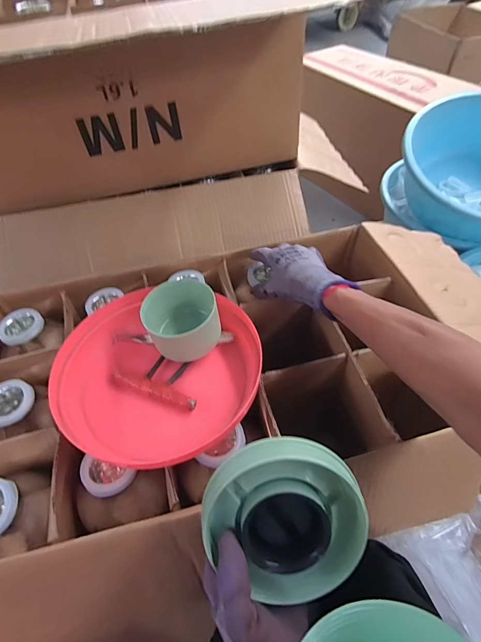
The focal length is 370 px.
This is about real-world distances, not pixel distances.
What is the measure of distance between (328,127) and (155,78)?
40.24 inches

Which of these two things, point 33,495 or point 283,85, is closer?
point 33,495

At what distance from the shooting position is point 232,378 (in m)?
0.431

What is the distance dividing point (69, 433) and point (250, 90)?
0.573m

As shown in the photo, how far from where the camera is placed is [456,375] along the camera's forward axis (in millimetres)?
289

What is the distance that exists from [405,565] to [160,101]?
706 mm

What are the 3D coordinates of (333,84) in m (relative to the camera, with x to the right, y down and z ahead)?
(0.327, -0.828, 1.281)

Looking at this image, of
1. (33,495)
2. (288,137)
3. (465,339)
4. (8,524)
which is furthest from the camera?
(288,137)

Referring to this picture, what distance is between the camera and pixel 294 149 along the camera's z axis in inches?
27.48

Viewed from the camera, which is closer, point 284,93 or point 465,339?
point 465,339

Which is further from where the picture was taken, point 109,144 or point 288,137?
point 288,137

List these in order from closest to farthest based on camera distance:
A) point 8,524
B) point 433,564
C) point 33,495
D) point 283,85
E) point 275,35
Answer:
point 8,524, point 33,495, point 433,564, point 275,35, point 283,85

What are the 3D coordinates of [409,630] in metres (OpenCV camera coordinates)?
(0.135, 0.247, 0.292)

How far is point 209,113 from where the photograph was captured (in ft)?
2.005

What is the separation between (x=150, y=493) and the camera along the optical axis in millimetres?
399

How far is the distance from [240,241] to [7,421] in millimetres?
450

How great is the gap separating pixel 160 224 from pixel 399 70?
1125mm

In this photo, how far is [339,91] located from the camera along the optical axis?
128.1 cm

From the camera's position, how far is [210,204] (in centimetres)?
66.7

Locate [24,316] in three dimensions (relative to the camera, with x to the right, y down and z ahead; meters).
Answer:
(-0.302, -0.006, 0.510)

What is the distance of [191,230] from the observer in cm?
66.1

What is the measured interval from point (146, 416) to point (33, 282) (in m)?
0.384

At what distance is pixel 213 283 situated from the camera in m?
0.611
